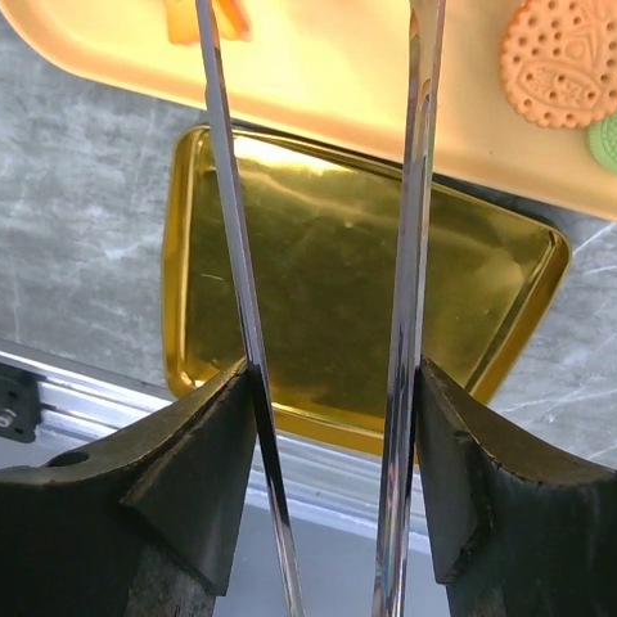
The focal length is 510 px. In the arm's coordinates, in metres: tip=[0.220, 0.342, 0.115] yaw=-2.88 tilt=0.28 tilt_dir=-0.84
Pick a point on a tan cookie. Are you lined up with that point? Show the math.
Tan cookie: at (576, 57)
Going straight down, the gripper lands at: (372, 220)
Error right in the picture ≈ 0.069 m
Error up in the picture ≈ 0.072 m
Picture right, in the arm's axes = (cos(yaw), sin(yaw)) = (cos(-2.88), sin(-2.88)) = (-0.966, -0.259)
Picture up, in the arm's axes = (-sin(yaw), cos(yaw)) = (0.259, -0.966)
Move = error right * picture right + error up * picture up = 0.069 * (-0.966, -0.259) + 0.072 * (0.259, -0.966) = (-0.048, -0.087) m
Goal = tip + move = (0.220, 0.342) + (-0.048, -0.087) = (0.172, 0.255) m
Distance to move = sqrt((-0.048)^2 + (-0.087)^2) = 0.099 m
Lined up (within 0.02 m)? 0.099 >= 0.02, so no
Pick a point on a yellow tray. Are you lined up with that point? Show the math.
Yellow tray: at (321, 205)
Going straight down, the gripper lands at: (372, 220)
Error right in the picture ≈ -0.023 m
Error up in the picture ≈ 0.007 m
Picture right, in the arm's axes = (cos(yaw), sin(yaw)) = (cos(-2.88), sin(-2.88)) = (-0.966, -0.259)
Picture up, in the arm's axes = (-sin(yaw), cos(yaw)) = (0.259, -0.966)
Move = error right * picture right + error up * picture up = -0.023 * (-0.966, -0.259) + 0.007 * (0.259, -0.966) = (0.024, -0.001) m
Goal = tip + move = (0.220, 0.342) + (0.024, -0.001) = (0.244, 0.341) m
Distance to move = sqrt(0.024^2 + (-0.001)^2) = 0.024 m
Lined up (within 0.02 m)? 0.024 >= 0.02, so no
